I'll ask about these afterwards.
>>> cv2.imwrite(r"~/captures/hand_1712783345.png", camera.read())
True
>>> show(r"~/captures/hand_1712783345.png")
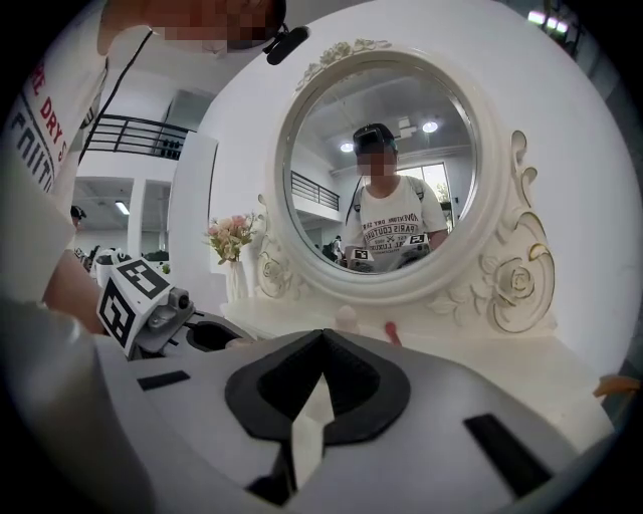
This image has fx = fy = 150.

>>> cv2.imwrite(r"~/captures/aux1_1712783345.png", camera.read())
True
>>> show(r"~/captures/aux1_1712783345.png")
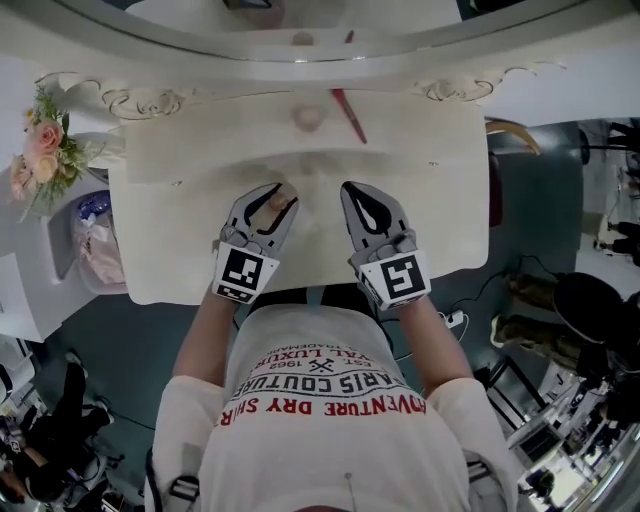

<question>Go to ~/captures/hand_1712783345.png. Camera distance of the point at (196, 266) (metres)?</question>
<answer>About 0.833 meters from the camera.</answer>
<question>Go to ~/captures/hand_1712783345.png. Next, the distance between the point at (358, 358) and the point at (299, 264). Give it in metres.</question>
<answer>They're about 0.296 meters apart.</answer>
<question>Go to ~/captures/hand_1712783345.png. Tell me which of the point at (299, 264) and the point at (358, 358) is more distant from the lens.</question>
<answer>My answer is the point at (299, 264).</answer>
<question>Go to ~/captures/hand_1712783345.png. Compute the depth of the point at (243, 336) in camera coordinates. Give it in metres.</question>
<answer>The depth is 0.179 meters.</answer>
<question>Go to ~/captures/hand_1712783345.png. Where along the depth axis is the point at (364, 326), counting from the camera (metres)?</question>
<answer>Close to 0.267 meters.</answer>
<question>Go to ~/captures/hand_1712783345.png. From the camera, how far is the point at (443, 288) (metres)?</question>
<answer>Close to 0.193 meters.</answer>
